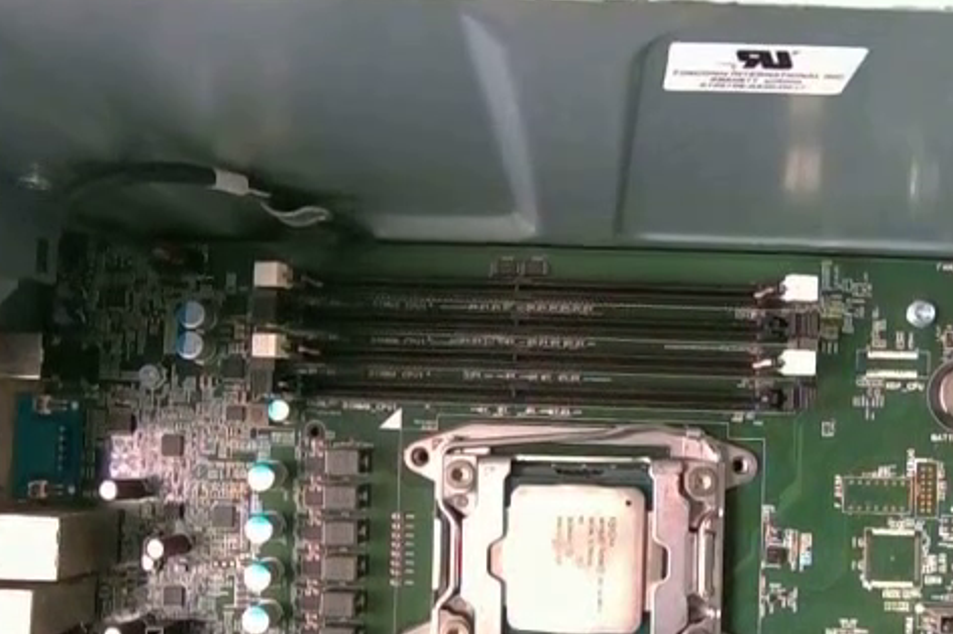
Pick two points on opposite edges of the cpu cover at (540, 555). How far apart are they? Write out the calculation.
True size ≈ 8.3 cm
Edges: (434, 553), (721, 560)
Apparent size = √((721 − 434)² + (560 − 553)²) = 287 px
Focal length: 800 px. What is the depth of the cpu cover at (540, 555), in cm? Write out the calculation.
Depth = focal length × true size / apparent size = 800 × 8.3 / 287 = 23.1 cm
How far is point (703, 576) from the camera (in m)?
0.228
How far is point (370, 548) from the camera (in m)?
0.236
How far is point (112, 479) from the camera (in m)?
0.226
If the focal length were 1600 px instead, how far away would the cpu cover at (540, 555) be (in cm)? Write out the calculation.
Depth = focal length × true size / apparent size = 1600 × 8.3 / 287 = 46.3 cm
